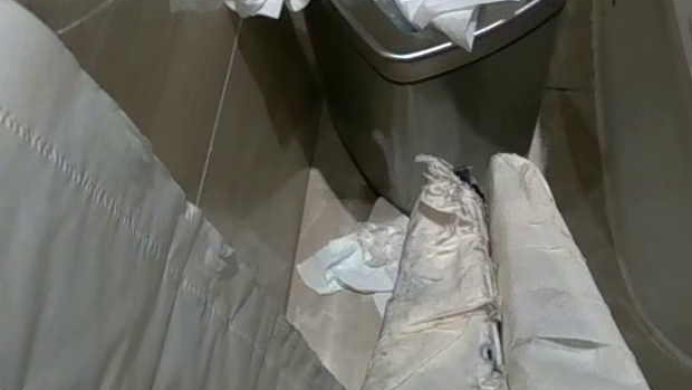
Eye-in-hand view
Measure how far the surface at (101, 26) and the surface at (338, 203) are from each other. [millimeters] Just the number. 501
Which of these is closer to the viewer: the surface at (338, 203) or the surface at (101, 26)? surface at (101, 26)
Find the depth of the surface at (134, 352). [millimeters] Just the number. 218
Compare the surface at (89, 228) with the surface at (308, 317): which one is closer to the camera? surface at (89, 228)
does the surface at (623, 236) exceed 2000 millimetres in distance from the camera Nope
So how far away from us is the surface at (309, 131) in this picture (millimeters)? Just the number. 825
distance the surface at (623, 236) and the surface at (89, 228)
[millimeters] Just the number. 661
